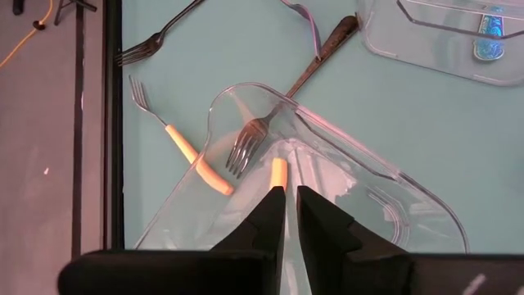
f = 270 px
Align with the orange-handled fork at x=184, y=152: left or right?
That's left.
Please say distance from gripper finger tip until the orange handle at x=279, y=171. Report lengths in centimetres. A rough figure will do.
Estimated at 14 cm.
